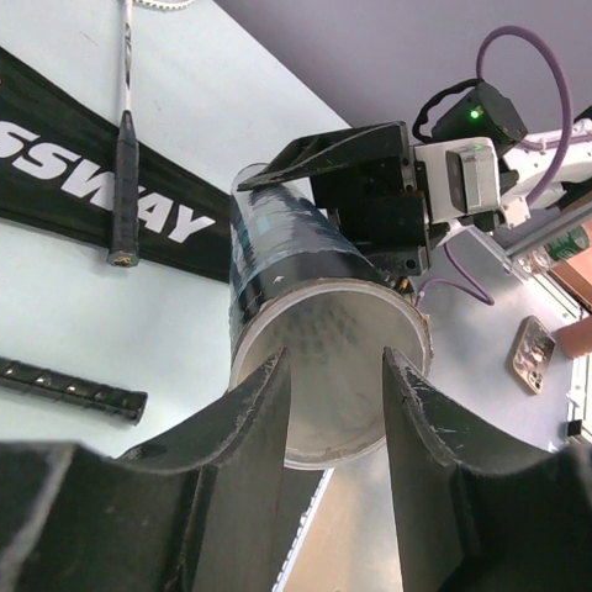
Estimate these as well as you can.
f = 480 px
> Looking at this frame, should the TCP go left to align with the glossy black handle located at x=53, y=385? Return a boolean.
True
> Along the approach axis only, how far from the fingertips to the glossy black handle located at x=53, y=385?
Approx. 12.1 centimeters.
